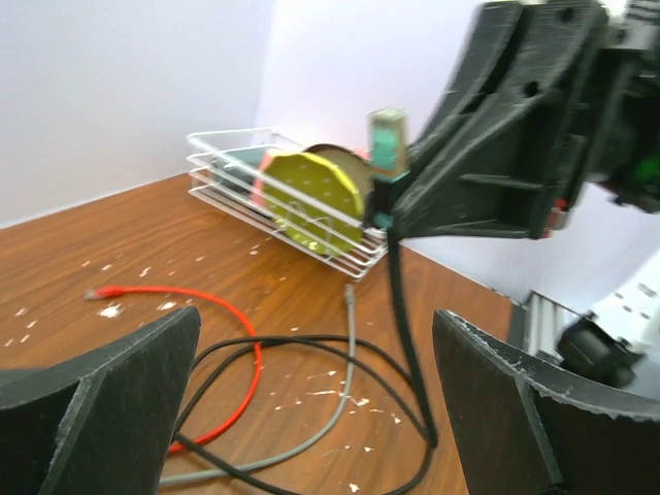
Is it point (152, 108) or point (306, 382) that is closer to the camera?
point (306, 382)

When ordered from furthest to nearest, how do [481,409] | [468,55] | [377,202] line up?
[468,55], [377,202], [481,409]

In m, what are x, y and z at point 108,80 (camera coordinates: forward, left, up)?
(0.607, 0.348, 0.259)

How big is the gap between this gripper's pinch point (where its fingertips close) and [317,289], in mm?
500

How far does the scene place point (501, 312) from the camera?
0.751 meters

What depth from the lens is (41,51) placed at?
0.510m

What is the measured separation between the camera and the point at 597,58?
0.169 meters

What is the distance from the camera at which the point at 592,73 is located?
6.82 inches

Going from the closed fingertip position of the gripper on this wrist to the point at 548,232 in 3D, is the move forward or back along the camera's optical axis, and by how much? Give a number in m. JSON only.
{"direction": "forward", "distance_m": 0.041}

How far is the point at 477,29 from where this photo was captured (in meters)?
0.188

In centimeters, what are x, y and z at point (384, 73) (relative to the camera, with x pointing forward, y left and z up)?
(81.3, -9.6, 35.9)

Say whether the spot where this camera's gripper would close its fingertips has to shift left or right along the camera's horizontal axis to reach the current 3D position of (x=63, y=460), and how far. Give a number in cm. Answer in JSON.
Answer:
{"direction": "left", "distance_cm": 4.3}

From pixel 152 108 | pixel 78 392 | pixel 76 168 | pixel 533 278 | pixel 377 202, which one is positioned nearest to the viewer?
pixel 78 392

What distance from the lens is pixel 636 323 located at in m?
0.469

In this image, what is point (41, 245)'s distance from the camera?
0.551 m

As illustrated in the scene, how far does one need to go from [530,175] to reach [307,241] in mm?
540

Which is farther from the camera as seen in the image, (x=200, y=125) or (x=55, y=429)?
(x=200, y=125)

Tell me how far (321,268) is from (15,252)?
0.435 meters

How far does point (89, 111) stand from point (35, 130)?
3.25 inches

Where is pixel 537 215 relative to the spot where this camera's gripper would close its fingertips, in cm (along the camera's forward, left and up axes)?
(3.4, -10.0, 4.1)

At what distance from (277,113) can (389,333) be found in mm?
613

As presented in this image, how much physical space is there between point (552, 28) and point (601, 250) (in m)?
0.725

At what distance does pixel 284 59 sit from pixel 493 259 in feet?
2.086

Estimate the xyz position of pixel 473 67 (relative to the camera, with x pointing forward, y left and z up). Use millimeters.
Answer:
(182, -63, 83)

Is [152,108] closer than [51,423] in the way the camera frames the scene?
No

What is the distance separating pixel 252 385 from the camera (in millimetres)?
459

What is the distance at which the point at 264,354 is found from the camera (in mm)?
508
